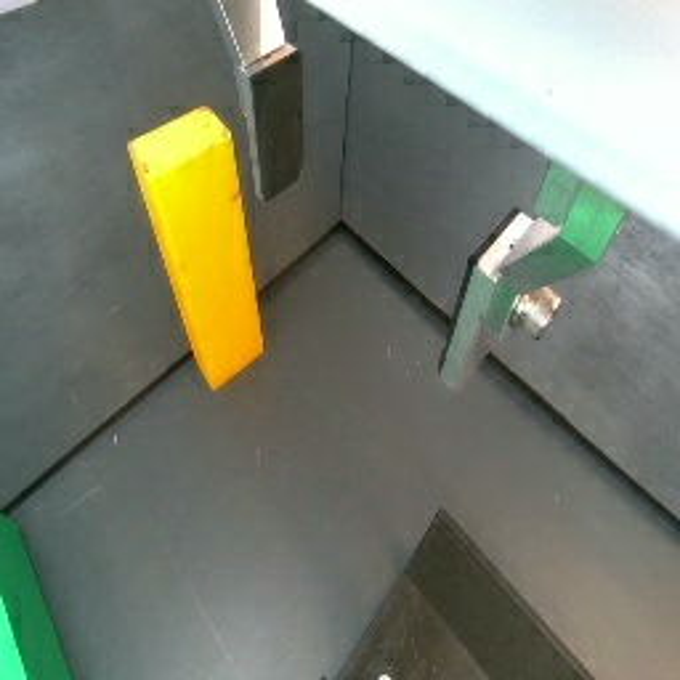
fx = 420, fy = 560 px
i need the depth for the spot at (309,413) 32.3 cm
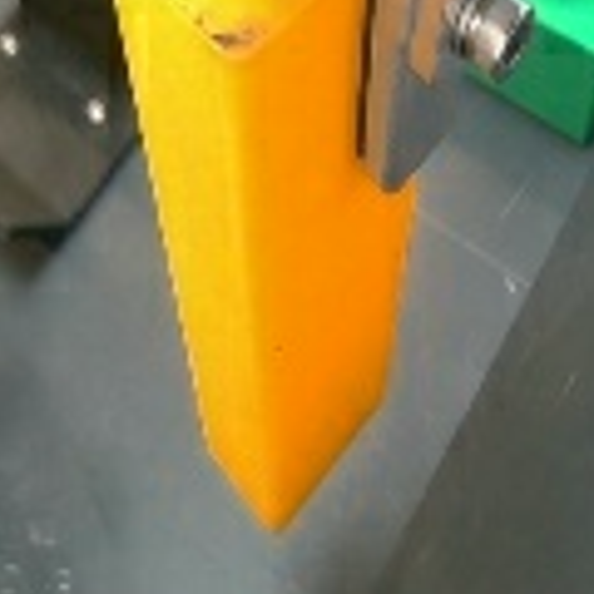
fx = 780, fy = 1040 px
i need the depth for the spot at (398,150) 12.8 cm
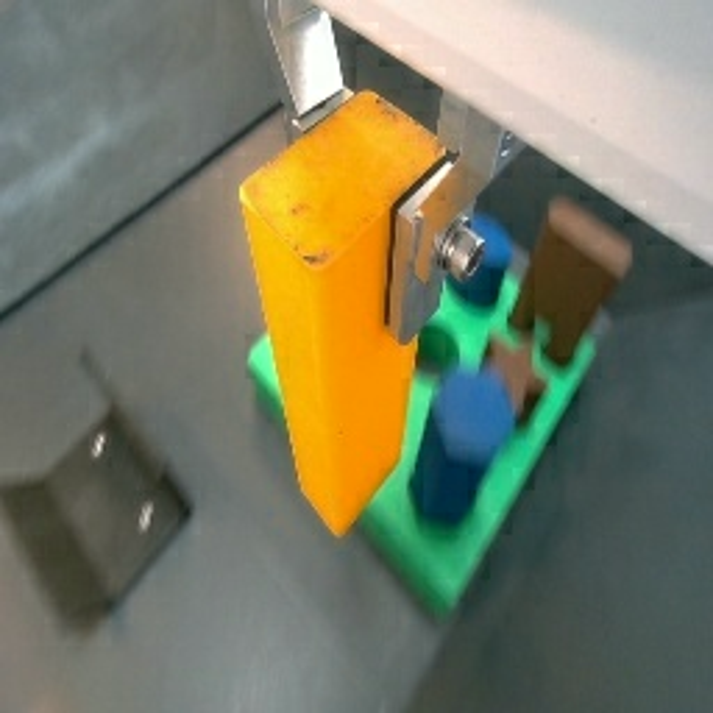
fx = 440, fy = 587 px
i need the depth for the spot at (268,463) 40.4 cm
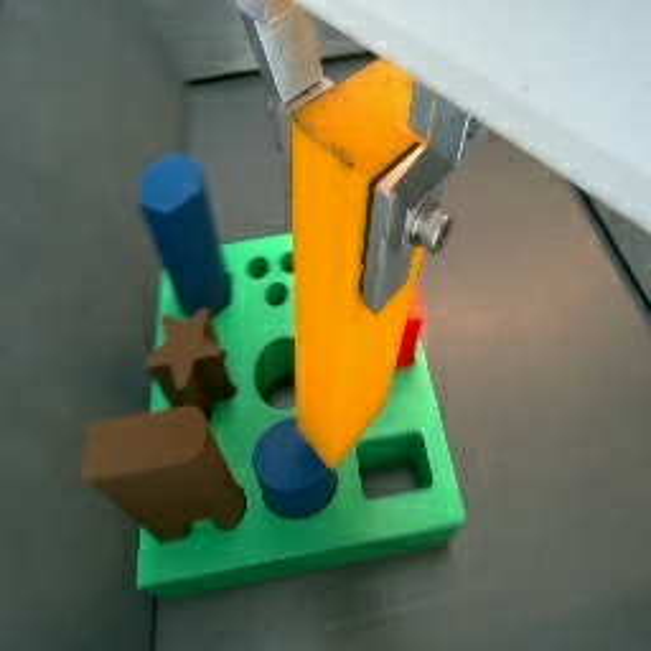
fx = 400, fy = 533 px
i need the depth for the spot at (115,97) 47.8 cm
